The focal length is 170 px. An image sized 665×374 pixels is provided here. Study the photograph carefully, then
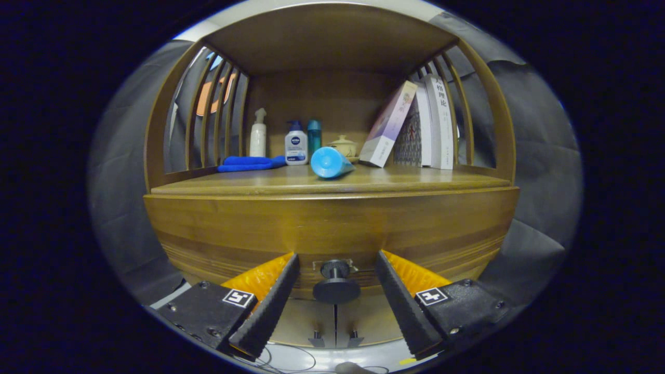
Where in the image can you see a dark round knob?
(336, 283)

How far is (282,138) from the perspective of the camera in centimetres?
45.5

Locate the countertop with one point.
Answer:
(260, 182)

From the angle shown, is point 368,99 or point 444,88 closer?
point 444,88

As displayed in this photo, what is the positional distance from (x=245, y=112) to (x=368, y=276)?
559 mm

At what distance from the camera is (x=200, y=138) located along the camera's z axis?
9.43 inches

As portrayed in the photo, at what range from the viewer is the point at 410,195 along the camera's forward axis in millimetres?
130

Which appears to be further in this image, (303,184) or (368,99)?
(368,99)

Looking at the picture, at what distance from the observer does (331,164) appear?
0.518 ft

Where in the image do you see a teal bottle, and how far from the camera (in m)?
(314,136), 0.431 m

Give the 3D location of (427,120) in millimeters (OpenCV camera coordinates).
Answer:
(200, -176, 299)

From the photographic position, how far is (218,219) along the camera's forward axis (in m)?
0.127

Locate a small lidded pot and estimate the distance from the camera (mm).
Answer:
(343, 146), 384 mm

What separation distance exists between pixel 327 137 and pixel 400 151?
8.30 inches

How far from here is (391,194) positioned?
13.2cm

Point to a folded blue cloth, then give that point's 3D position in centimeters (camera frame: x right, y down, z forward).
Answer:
(248, 163), at (-19.2, -6.5, 32.3)

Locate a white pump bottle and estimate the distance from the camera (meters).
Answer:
(257, 134), 0.400 meters

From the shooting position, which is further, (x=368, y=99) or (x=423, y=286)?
(x=368, y=99)

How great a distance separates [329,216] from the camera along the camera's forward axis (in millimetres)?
131

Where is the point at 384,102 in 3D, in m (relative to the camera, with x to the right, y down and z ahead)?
(0.146, -0.309, 0.433)

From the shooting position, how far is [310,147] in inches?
17.27

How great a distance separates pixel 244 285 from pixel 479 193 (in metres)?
0.234

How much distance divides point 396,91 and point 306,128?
0.278 metres
